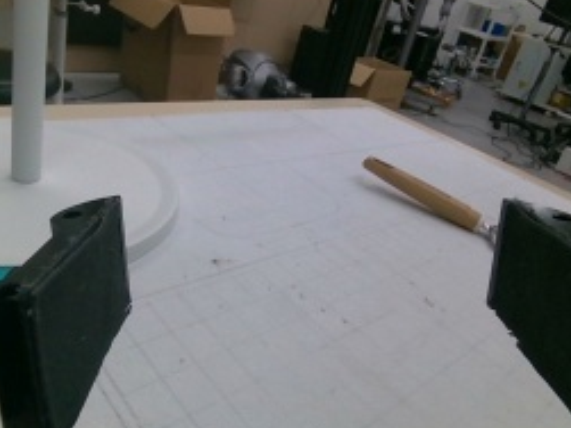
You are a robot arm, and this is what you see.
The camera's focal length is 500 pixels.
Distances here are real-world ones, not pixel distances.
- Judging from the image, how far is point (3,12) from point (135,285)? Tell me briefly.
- Looks like 1.90 m.
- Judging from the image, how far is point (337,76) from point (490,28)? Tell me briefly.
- Looks like 3.82 m.
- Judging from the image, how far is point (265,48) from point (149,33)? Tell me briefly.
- Looks like 1.04 m.
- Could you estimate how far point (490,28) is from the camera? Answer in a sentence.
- That's 4.67 m.
